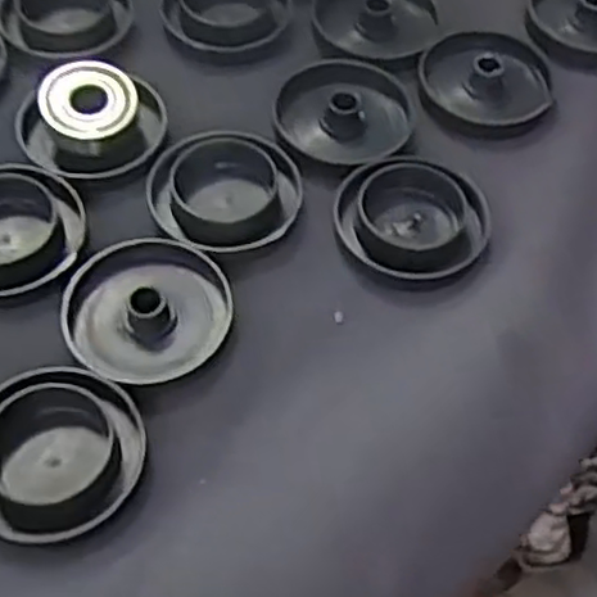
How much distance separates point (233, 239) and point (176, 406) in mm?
38

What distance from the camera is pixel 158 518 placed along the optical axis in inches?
6.58

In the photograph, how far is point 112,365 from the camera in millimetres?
182

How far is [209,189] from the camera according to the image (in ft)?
0.679

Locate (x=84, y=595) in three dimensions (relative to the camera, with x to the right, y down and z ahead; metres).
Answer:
(-0.036, 0.050, 0.157)

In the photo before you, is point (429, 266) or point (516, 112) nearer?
point (429, 266)

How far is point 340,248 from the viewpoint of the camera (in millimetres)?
198

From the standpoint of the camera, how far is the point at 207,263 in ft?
0.633

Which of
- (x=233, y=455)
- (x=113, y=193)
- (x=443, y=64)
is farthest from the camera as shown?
(x=443, y=64)

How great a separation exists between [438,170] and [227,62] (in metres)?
0.062

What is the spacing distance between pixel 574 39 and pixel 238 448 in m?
0.140

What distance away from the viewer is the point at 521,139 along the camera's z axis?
0.220 metres

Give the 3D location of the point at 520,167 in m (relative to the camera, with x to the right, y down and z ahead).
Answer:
(0.052, -0.031, 0.216)

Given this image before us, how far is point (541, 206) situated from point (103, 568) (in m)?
0.123

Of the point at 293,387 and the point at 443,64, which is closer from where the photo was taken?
the point at 293,387

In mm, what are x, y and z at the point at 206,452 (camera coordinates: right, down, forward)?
(-17, 29, 175)

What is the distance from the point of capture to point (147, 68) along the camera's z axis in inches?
9.06

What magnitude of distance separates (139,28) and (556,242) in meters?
0.117

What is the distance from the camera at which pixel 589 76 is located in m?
0.232

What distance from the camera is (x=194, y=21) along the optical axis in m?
0.229

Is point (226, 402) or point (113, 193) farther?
point (113, 193)

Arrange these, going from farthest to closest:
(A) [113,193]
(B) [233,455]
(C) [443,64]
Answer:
(C) [443,64]
(A) [113,193]
(B) [233,455]

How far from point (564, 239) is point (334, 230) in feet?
0.171
